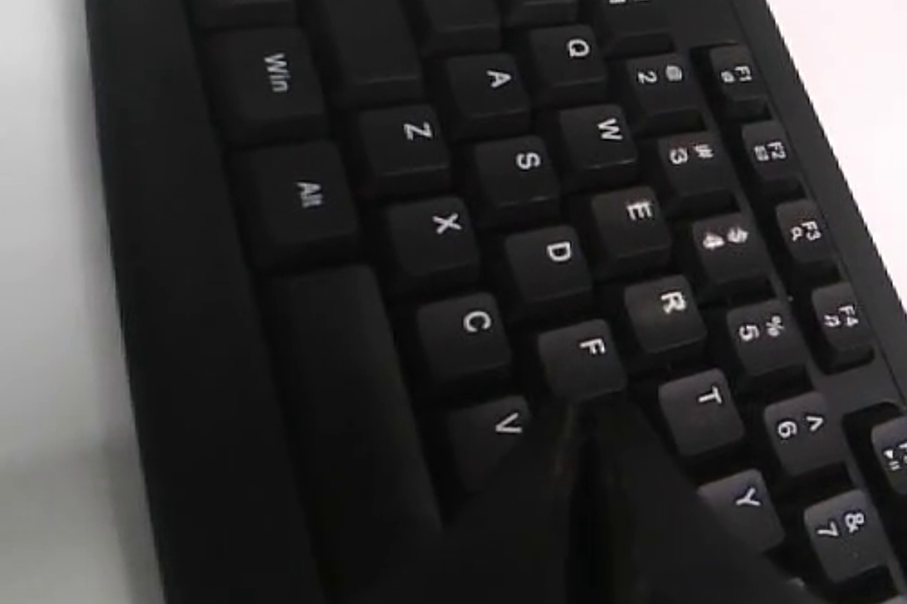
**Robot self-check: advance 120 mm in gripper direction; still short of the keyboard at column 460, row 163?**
No.

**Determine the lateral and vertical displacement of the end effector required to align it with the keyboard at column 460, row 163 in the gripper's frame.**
22 mm left; 33 mm up.

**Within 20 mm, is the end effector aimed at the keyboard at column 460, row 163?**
No.

